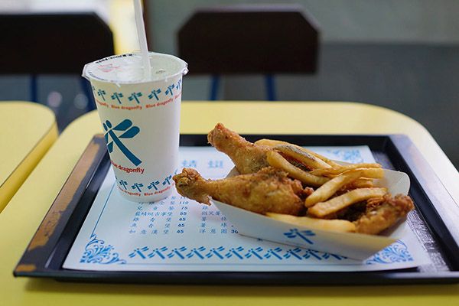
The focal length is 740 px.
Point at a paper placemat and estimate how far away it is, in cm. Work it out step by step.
Pixel: (206, 232)
Endpoints: (81, 229), (415, 238)
Size in pixels = √((415 − 81)² + (238 − 229)²) = 334 px
True size ≈ 32.8 cm
Distance = focal length × true size ÷ size in pixels = 740 × 32.8 ÷ 334 = 72.7 cm
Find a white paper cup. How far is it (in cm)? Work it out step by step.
Pixel: (139, 120)
Endpoints: (131, 54), (150, 201)
Size in pixels = √((150 − 131)² + (201 − 54)²) = 148 px
True size ≈ 15.3 cm
Distance = focal length × true size ÷ size in pixels = 740 × 15.3 ÷ 148 = 76.5 cm
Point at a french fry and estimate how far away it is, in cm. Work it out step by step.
Pixel: (316, 222)
Endpoints: (266, 215), (355, 228)
Size in pixels = √((355 − 266)² + (228 − 215)²) = 90 px
True size ≈ 8.2 cm
Distance = focal length × true size ÷ size in pixels = 740 × 8.2 ÷ 90 = 67.4 cm
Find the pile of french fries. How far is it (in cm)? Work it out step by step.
Pixel: (324, 185)
Endpoints: (255, 142), (381, 199)
Size in pixels = √((381 − 255)² + (199 − 142)²) = 138 px
True size ≈ 13.7 cm
Distance = focal length × true size ÷ size in pixels = 740 × 13.7 ÷ 138 = 73.5 cm
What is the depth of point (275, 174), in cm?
71.9
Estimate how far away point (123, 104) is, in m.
0.739
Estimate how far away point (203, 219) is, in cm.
76.6
